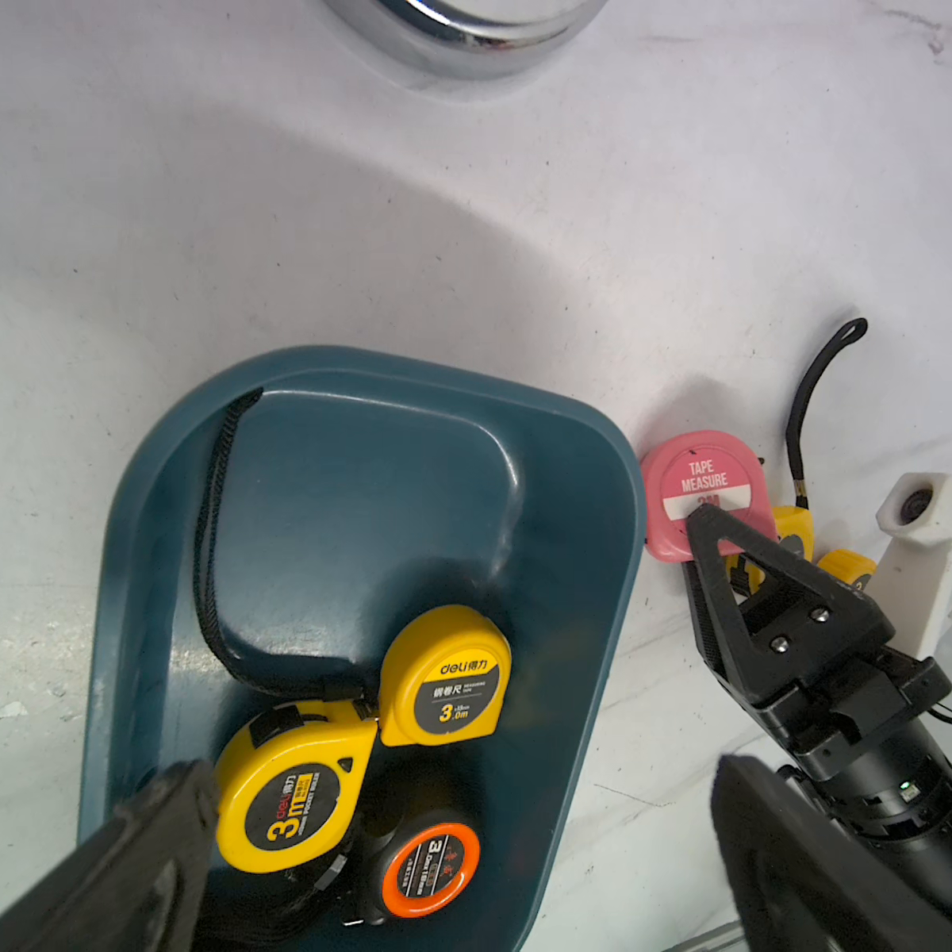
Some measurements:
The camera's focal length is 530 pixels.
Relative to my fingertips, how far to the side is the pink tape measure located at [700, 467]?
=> 12.8 cm right
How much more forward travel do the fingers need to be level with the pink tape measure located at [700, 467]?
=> About 17.5 cm
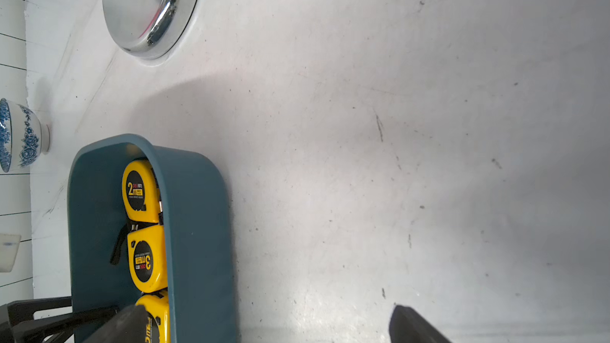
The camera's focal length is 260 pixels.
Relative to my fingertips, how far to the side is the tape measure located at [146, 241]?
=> 9.9 cm left
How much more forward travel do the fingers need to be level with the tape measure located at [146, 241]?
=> About 10.0 cm
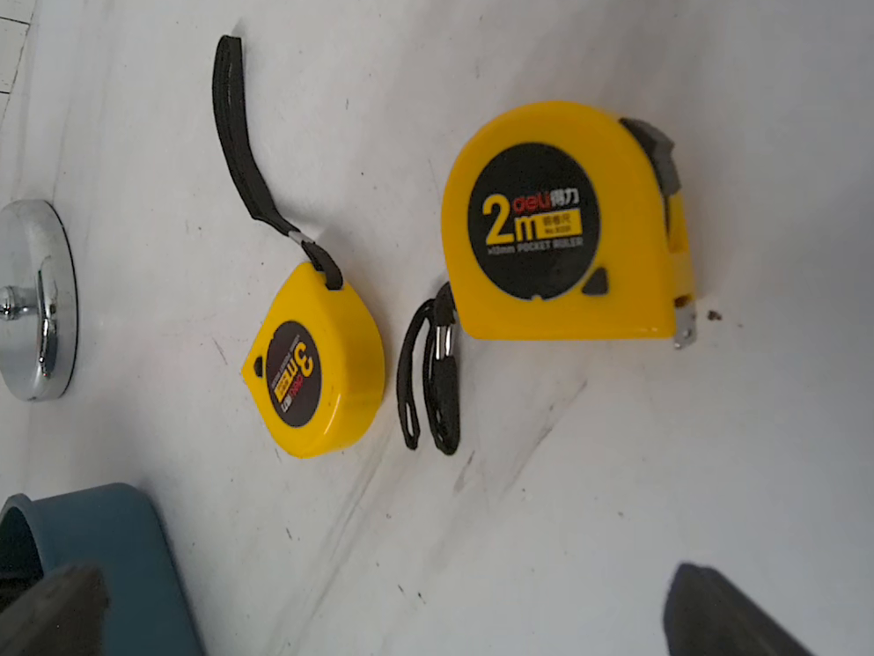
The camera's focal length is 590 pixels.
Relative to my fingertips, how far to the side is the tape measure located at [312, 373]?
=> 2.7 cm left
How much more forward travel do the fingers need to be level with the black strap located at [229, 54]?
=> About 21.2 cm
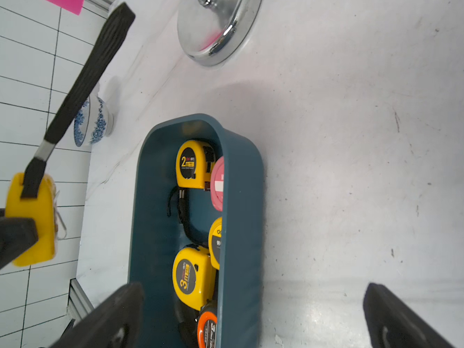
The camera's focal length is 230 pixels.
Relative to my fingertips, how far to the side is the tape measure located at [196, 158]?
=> 6.9 cm left
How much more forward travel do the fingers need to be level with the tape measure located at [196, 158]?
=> About 18.4 cm
